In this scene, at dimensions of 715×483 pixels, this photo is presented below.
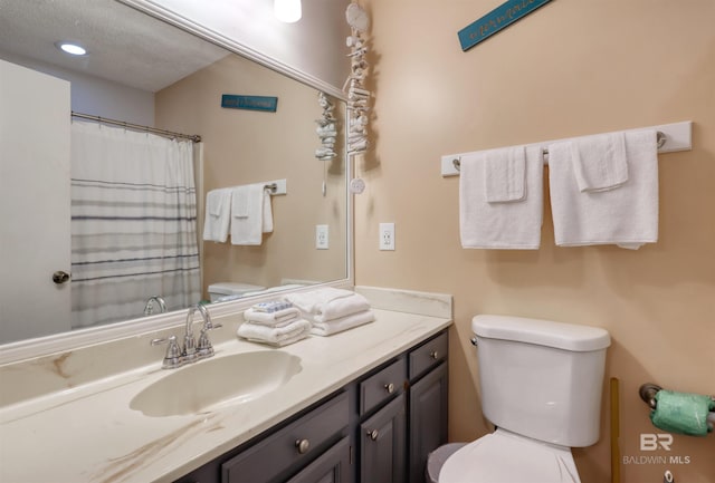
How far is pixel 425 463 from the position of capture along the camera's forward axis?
4.42ft

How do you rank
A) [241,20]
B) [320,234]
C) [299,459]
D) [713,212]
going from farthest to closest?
1. [320,234]
2. [241,20]
3. [713,212]
4. [299,459]

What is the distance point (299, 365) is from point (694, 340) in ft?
4.04

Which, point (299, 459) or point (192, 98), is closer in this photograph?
point (299, 459)

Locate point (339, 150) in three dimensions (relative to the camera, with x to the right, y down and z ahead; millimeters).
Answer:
(-100, -499, 1824)

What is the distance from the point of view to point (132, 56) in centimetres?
106

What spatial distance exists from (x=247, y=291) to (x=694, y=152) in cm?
161

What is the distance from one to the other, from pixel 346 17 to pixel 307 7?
0.65 feet

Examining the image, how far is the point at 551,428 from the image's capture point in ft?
3.67

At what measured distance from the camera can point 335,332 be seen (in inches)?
51.3

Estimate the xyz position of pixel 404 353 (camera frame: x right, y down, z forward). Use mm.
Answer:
(171, 402, 1205)

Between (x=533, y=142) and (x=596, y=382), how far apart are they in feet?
2.87

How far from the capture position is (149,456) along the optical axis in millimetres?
588

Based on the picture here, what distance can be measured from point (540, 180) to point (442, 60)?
727 mm

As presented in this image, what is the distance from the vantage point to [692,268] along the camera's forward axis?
1.04 meters

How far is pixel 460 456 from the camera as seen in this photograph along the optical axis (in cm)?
105

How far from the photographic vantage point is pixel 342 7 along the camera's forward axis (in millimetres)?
1742

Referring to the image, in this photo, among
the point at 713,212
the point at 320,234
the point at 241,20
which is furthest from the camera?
the point at 320,234

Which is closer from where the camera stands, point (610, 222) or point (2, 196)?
point (2, 196)

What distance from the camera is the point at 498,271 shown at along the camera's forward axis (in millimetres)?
1381

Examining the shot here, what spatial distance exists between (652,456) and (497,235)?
2.89ft

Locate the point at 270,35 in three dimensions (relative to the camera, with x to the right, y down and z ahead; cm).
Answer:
(-36, -86, 139)

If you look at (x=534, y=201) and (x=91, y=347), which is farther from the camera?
(x=534, y=201)
